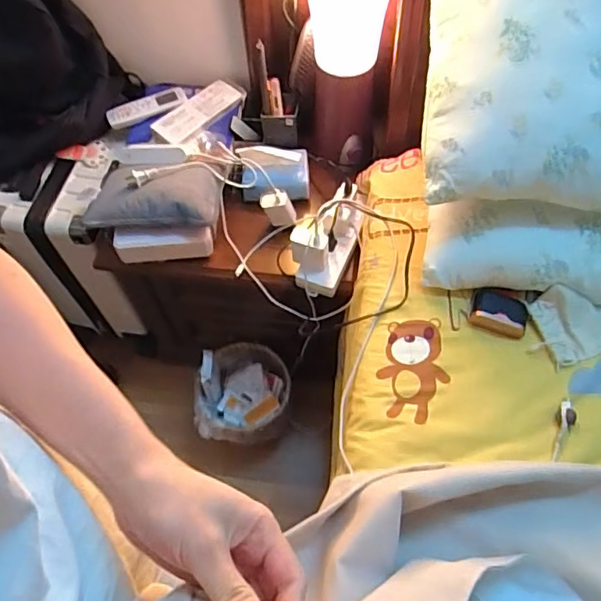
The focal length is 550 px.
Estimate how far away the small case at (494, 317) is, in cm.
77.7
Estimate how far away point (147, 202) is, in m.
0.92
